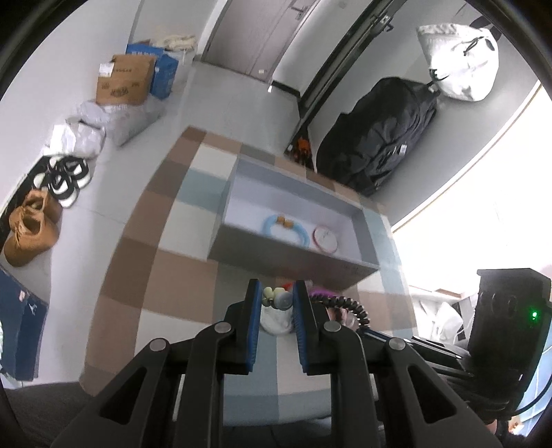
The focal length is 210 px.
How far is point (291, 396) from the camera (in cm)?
15.5
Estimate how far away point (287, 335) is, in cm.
19.2
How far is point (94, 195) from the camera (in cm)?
53.5
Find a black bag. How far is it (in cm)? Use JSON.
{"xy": [368, 140], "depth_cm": 47.9}
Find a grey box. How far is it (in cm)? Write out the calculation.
Pixel: (259, 190)
Edges: (287, 278), (315, 183)
Size in pixels = √((315 − 287)² + (278 − 183)²) = 99 px
True size ≈ 11.4 cm
Distance = focal length × true size / size in pixels = 210 × 11.4 / 99 = 24.2 cm
